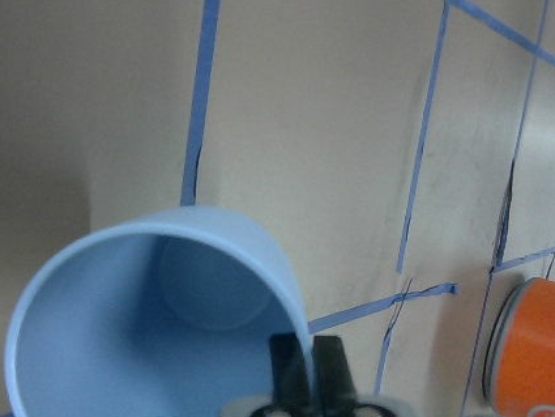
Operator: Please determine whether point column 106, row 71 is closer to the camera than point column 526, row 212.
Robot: Yes.
